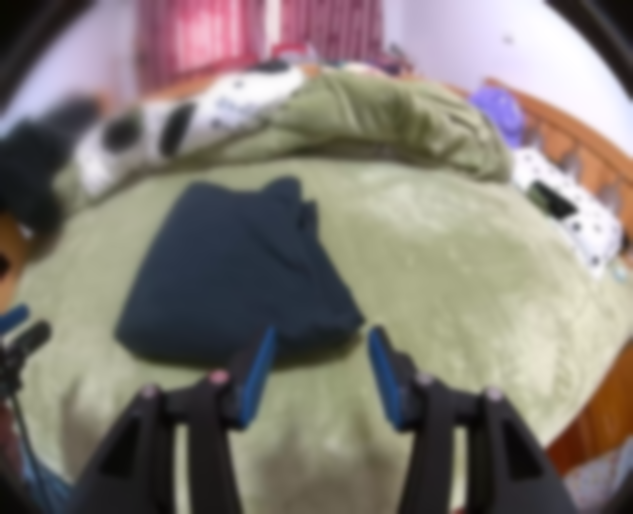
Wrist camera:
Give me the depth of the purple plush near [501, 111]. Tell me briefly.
713 mm.
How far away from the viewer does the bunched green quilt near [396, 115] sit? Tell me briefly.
Approximately 490 mm.
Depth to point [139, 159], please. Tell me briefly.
Roughly 514 mm from the viewpoint.
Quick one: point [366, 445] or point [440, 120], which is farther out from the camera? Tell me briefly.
Point [440, 120] is the farther one.
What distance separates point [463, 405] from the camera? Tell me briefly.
Estimated at 65 mm.
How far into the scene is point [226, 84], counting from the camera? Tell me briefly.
About 465 mm.
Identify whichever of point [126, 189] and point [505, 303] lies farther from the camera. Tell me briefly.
Point [126, 189] lies farther out.
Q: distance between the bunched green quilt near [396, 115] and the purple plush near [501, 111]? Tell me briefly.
They're about 771 mm apart.
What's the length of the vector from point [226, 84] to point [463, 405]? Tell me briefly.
Around 730 mm, point to point.
